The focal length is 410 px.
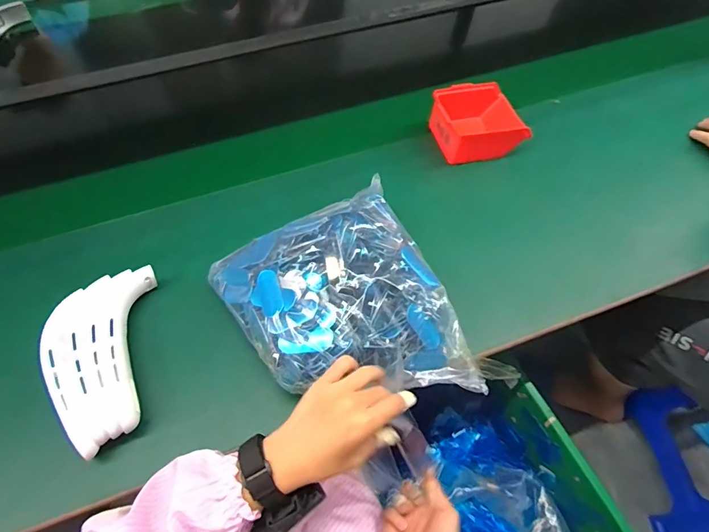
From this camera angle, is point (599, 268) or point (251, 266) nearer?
point (251, 266)

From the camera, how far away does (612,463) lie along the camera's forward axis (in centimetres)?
115.6

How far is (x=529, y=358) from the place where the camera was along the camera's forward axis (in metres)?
1.042

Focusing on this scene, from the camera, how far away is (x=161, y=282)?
0.537 metres

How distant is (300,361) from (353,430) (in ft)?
0.290

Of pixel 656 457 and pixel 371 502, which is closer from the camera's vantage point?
pixel 371 502

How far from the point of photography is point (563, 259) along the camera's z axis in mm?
702

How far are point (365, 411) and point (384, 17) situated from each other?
3.096 feet

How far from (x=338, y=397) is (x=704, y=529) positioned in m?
1.052

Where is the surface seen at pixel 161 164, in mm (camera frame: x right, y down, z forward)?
(-324, -170, 651)

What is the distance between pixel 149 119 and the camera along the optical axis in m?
1.492

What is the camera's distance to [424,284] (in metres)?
0.472

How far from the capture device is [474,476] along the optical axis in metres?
0.692

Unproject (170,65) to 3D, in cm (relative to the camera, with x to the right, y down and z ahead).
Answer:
(-40.2, -43.6, 84.5)

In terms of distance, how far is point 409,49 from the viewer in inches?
67.82

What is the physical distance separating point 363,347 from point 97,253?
419 millimetres

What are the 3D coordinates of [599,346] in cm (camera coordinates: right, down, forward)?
(48.1, 16.0, 87.5)

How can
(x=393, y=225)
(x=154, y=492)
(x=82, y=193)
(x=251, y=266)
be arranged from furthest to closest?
1. (x=82, y=193)
2. (x=393, y=225)
3. (x=251, y=266)
4. (x=154, y=492)

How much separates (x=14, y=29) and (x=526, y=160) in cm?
116.6

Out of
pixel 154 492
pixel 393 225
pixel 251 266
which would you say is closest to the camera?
pixel 154 492

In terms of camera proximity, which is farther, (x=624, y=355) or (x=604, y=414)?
(x=604, y=414)

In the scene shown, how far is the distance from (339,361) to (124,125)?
4.828 feet

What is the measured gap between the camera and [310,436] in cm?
36.6
